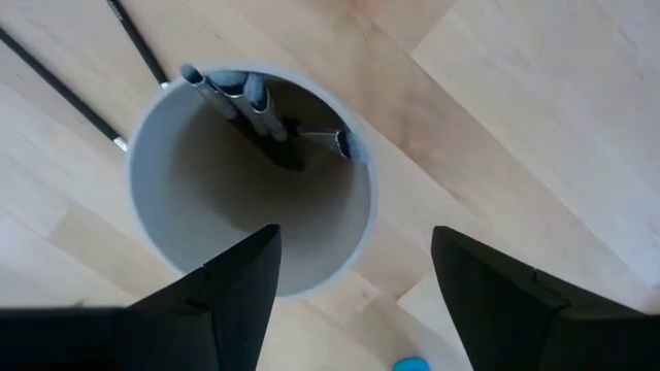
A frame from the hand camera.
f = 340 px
[INFO] forward distance from the gripper tips along the gripper's pointing direction to the cup near (211,191) (m): 0.045
